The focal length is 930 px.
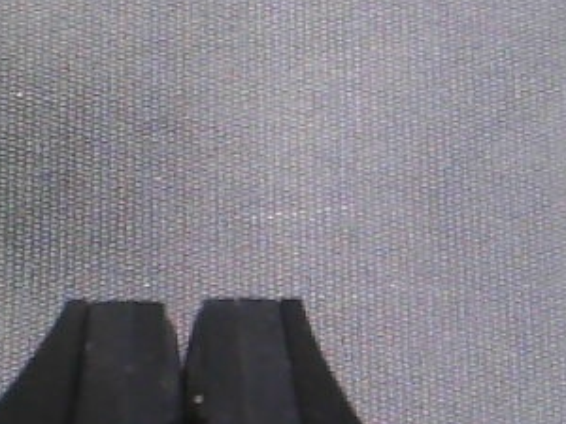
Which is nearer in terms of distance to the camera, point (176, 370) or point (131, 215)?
point (176, 370)

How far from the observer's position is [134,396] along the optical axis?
91 millimetres

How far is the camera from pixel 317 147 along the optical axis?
26.2 centimetres

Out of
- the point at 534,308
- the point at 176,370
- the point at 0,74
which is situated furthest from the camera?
the point at 534,308

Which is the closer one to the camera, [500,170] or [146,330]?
[146,330]

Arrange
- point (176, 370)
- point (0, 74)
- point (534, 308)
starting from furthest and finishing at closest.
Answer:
point (534, 308), point (0, 74), point (176, 370)

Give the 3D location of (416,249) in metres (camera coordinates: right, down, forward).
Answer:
(0.036, 0.010, 0.267)

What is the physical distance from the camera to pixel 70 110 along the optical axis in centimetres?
25.3

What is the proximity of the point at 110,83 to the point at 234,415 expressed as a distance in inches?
7.08

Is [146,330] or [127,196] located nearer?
[146,330]

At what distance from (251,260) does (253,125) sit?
0.038m

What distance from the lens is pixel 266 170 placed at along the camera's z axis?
10.26 inches

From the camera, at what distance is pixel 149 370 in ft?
0.312

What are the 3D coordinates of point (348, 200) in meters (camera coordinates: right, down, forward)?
(0.018, -0.003, 0.264)

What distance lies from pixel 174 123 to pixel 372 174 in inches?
2.23

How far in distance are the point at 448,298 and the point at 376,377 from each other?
29mm

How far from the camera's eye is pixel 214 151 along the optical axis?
0.259 meters

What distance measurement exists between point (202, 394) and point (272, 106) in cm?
17.5

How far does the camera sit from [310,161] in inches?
10.31

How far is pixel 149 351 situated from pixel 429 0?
192 millimetres

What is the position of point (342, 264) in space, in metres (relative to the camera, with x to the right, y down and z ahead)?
(0.016, 0.014, 0.264)

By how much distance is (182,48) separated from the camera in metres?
0.256

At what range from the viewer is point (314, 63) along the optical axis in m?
0.261
